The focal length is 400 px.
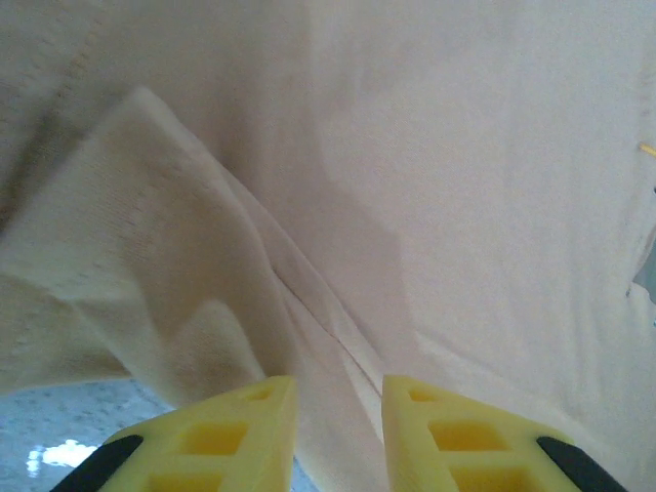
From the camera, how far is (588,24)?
0.174 metres

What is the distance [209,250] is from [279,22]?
0.210ft

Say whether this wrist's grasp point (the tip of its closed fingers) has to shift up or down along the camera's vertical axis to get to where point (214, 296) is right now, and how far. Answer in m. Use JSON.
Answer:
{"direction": "up", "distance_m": 0.022}

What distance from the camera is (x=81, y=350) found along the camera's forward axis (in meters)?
0.094

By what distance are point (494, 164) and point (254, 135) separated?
9.8cm

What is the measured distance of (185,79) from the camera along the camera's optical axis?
98mm

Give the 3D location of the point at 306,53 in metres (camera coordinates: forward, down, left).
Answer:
(0.113, -0.054, 0.007)

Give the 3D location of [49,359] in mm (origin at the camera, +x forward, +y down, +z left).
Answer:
(90, 26, 64)

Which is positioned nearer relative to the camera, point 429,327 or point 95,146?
point 95,146

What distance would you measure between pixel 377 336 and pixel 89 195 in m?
0.098

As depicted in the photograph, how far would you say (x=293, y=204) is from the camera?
0.118 metres

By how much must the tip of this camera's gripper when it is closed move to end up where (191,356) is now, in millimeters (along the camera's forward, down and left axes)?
(8, -7, 37)

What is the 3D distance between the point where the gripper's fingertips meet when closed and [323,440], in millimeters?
51

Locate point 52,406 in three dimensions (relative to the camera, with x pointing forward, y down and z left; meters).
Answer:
(0.095, 0.038, 0.067)

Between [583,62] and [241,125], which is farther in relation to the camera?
[583,62]

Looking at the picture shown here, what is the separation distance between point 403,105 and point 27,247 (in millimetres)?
110

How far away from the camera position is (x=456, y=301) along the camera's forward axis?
0.520 ft

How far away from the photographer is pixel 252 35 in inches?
4.12

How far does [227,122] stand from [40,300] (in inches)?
2.37

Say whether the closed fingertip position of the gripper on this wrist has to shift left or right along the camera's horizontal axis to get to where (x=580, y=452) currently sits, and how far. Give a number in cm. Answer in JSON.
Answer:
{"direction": "right", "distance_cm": 3.6}

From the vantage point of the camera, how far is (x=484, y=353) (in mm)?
172

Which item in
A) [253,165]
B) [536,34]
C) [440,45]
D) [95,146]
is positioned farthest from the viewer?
[536,34]

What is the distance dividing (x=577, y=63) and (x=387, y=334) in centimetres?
14.5

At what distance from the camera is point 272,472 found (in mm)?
63

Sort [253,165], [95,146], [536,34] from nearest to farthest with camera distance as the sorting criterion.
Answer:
[95,146], [253,165], [536,34]

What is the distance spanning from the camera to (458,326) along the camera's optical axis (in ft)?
0.530
